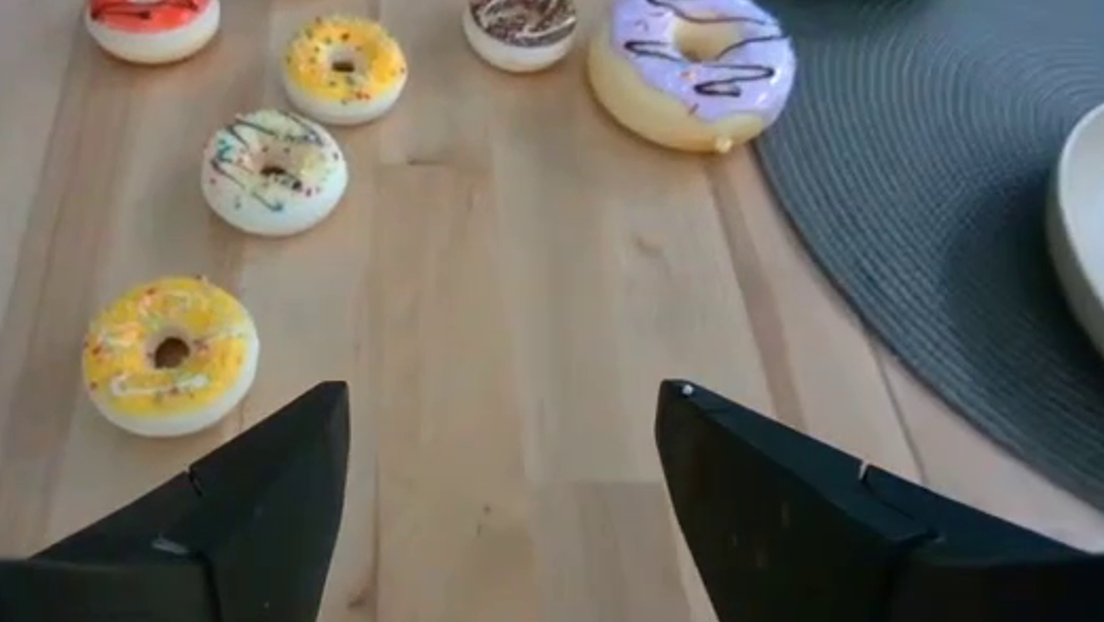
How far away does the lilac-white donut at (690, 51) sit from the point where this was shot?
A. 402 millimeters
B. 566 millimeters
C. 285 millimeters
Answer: C
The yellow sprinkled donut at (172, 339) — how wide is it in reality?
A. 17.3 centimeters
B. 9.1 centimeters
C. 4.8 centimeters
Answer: C
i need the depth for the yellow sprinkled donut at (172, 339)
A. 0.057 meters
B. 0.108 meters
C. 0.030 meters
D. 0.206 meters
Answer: D
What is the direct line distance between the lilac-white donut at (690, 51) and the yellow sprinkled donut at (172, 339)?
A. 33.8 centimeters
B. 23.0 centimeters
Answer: B
